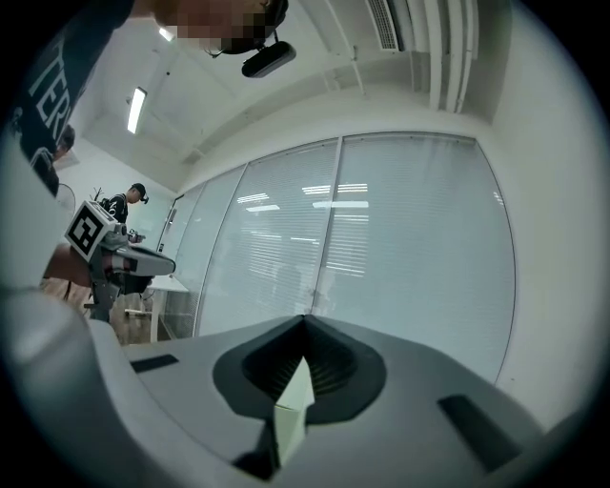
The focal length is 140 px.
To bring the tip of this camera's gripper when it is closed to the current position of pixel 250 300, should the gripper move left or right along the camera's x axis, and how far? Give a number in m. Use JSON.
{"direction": "left", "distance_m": 0.372}

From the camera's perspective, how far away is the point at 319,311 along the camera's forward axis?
2.284ft

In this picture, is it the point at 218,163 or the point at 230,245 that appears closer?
the point at 230,245

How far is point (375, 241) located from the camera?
0.687 m

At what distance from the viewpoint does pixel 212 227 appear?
4.687ft

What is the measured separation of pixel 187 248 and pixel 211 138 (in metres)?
2.538

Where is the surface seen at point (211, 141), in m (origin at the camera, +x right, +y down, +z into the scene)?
(-2.125, -2.293, 2.487)

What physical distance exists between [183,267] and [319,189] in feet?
6.361

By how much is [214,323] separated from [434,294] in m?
1.495

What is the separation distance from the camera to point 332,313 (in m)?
0.667

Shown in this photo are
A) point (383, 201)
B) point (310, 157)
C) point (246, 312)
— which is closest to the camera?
point (383, 201)

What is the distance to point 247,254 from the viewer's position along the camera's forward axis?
3.439ft

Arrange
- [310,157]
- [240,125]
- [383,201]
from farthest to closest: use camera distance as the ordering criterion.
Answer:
[240,125], [310,157], [383,201]

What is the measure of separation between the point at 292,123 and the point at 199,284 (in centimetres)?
208.7

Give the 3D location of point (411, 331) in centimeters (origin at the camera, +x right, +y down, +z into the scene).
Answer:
(46.1, 38.4, 48.8)

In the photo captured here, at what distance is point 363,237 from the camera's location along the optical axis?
2.355 feet

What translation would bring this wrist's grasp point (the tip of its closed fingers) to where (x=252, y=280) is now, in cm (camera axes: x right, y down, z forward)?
(-36.7, 20.7, 84.7)

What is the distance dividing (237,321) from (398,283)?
40.80 inches

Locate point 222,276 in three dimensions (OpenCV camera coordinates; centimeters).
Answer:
(-70.6, 28.4, 110.8)

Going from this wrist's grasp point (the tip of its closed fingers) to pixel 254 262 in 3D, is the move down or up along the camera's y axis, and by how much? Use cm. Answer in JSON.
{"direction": "down", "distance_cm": 8.4}

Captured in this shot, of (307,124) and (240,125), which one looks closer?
(307,124)

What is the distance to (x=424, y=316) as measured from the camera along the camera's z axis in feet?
1.579

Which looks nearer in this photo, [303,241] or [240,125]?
[303,241]

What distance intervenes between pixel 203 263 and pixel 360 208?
1.524 m

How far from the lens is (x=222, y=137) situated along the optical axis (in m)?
2.388

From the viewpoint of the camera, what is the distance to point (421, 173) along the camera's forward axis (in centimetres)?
66.3

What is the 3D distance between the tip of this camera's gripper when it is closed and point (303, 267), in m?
0.714
